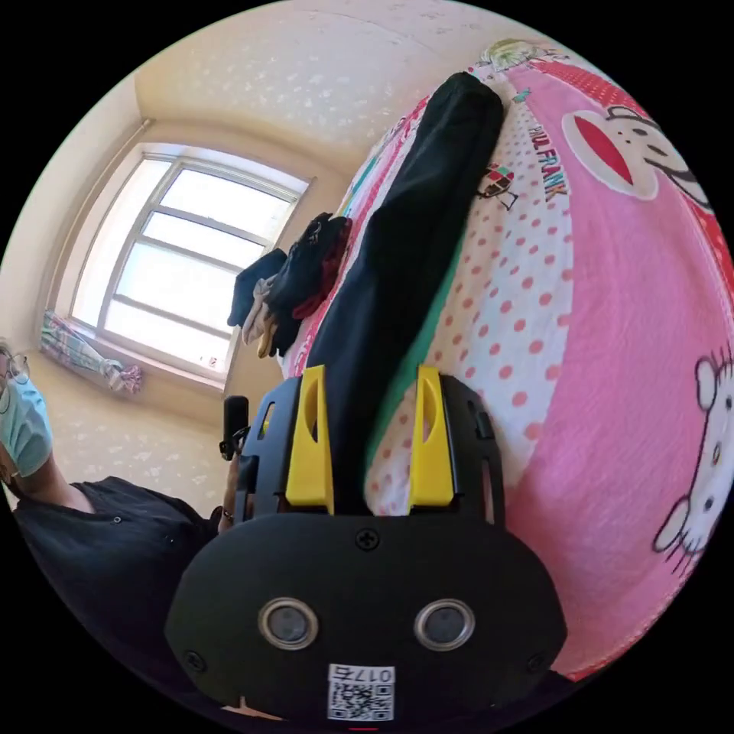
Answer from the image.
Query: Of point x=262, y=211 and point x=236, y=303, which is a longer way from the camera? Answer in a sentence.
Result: Looking at point x=262, y=211 and point x=236, y=303, the one further back is point x=262, y=211.
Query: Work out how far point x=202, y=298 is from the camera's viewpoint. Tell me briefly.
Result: The picture puts point x=202, y=298 at a depth of 4 feet.
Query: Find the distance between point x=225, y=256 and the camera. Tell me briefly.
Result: Point x=225, y=256 is at a depth of 4 feet.
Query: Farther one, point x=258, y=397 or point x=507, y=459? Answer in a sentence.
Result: Checking point x=258, y=397 against point x=507, y=459, the farther from the camera turns out to be point x=258, y=397.
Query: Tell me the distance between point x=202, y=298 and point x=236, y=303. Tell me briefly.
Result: The estimated distance from point x=236, y=303 to point x=202, y=298 is 3 feet.
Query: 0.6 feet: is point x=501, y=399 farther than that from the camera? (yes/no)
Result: no
